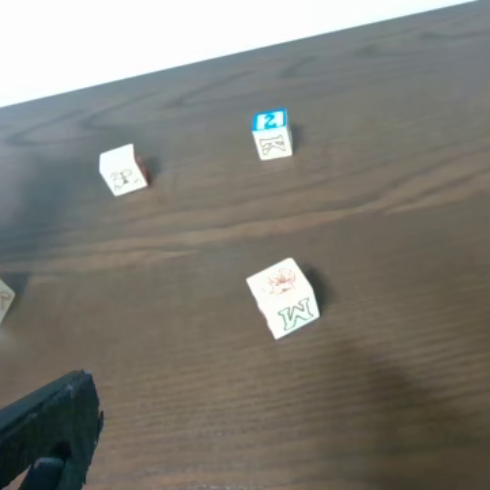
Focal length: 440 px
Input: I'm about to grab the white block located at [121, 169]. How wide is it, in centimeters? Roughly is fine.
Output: 3 centimeters
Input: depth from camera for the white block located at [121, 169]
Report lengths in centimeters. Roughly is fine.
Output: 37 centimeters
